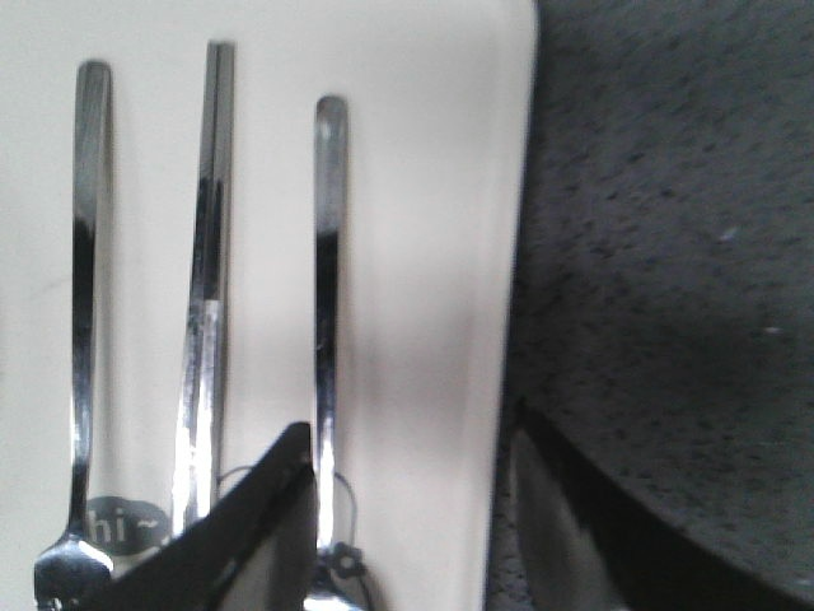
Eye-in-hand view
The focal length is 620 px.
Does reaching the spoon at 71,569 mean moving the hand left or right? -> left
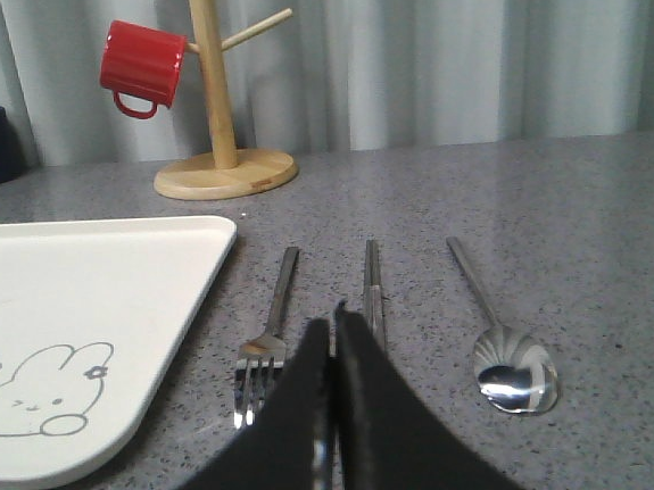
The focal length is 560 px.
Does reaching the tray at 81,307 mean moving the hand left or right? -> left
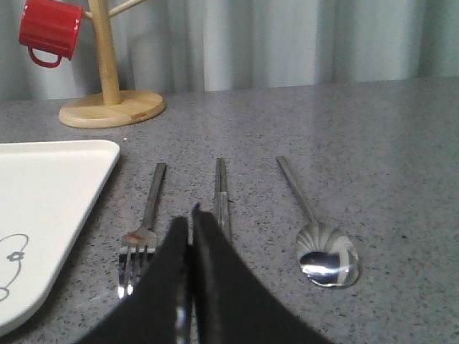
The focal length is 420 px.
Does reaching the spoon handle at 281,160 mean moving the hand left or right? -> right
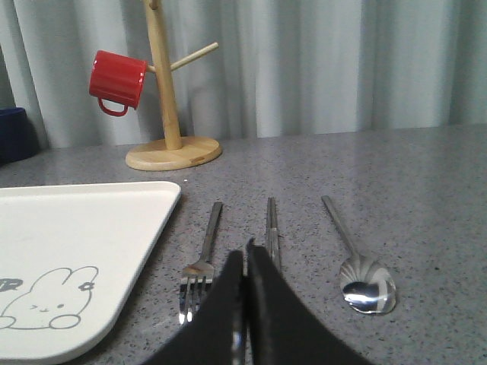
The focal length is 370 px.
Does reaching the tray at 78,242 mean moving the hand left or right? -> left
